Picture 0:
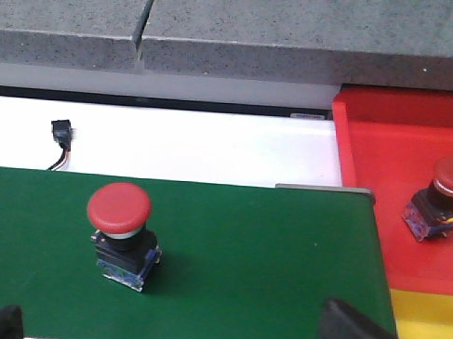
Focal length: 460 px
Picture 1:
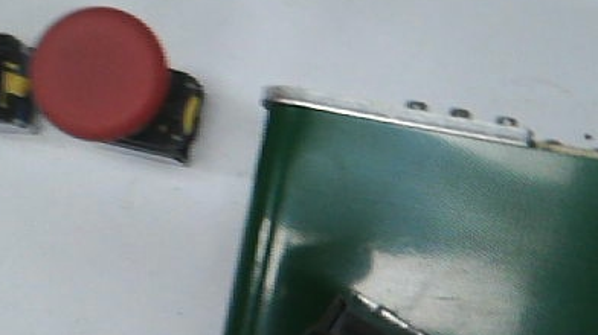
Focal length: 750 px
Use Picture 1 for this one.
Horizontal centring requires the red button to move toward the right.
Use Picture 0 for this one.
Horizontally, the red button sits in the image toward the left.
